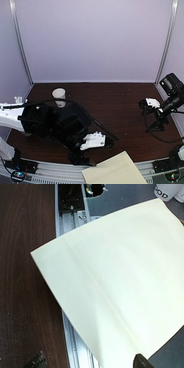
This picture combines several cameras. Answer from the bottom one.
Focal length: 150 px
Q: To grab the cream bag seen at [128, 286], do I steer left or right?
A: Right
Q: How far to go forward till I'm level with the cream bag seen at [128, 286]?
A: 10.7 centimeters
